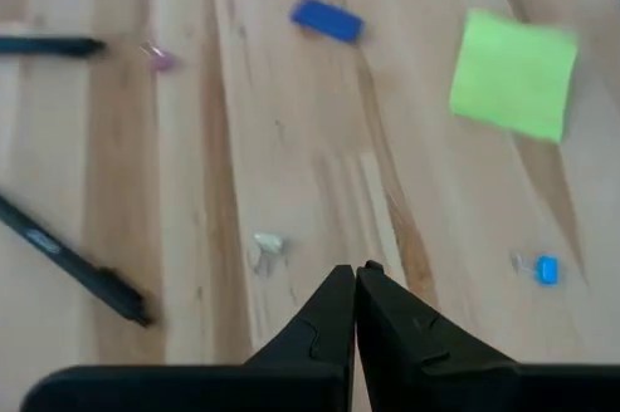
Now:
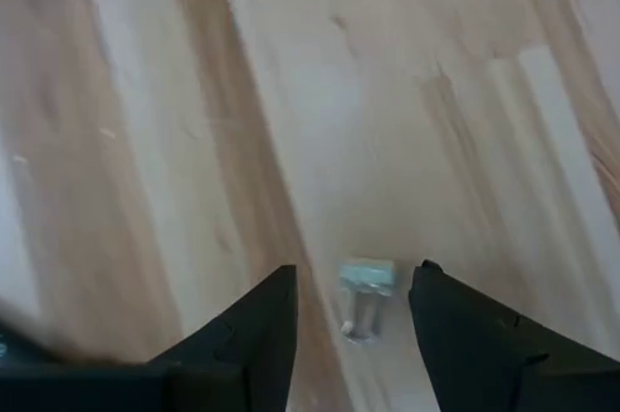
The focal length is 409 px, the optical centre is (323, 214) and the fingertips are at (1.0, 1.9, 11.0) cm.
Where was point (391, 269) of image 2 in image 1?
[281, 240]
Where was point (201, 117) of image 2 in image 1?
[200, 160]
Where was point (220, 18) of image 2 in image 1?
[220, 111]
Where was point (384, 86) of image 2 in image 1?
[294, 158]
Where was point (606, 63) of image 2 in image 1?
[400, 166]
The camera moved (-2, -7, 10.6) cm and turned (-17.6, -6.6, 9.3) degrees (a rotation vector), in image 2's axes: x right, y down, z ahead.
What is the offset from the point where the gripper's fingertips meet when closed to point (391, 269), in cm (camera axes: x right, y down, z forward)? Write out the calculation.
Same point in image 1: (281, 240)
Lens distortion: small
Corrected for the turn = (281, 240) rotated by (17.6, 6.6, -9.3) degrees = (322, 116)
Parallax in y = 116 − 269 = -153 px
Pixels from centre = 116 − 214 = -98 px
Depth = (focal length × move down − pixels from centre × move ahead) ÷ parallax = (409 × (-7) − (-98) × 10.6) ÷ (-153) = (-2863 − (-1038.8)) ÷ (-153) = -1824.2 ÷ (-153) = 11.9 cm
Right of the camera = (x − centre x) × depth ÷ focal length = (391 − 323) × 11.9 ÷ 409 = 2.0 cm
Down from the camera = (y − centre y) × depth ÷ focal length = (269 − 214) × 11.9 ÷ 409 = 1.6 cm
Offset = (right, down, depth) − fingertips = (2.0, 1.6, 11.9) − (1.0, 1.9, 11.0) = (1.0, -0.3, 0.9) cm
Is that point where the fingertips would close? maybe
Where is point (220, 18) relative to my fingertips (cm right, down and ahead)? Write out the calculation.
Same point in image 1: (220, 111)
Lens distortion: small
Corrected for the turn = (220, 111) rotated by (17.6, 6.6, -9.3) degrees = (231, -16)
Parallax in y = -16 − 18 = -34 px
Pixels from centre = -16 − 214 = -230 px
Depth = (focal length × move down − pixels from centre × move ahead) ÷ parallax = (409 × (-7) − (-230) × 10.6) ÷ (-34) = (-2863 − (-2438)) ÷ (-34) = -425 ÷ (-34) = 12.5 cm
Right of the camera = (x − centre x) × depth ÷ focal length = (220 − 323) × 12.5 ÷ 409 = -3.1 cm
Down from the camera = (y − centre y) × depth ÷ focal length = (18 − 214) × 12.5 ÷ 409 = -6.0 cm
Offset = (right, down, depth) − fingertips = (-3.1, -6.0, 12.5) − (1.0, 1.9, 11.0) = (-4.1, -7.9, 1.5) cm
Is that point where the fingertips would close? no
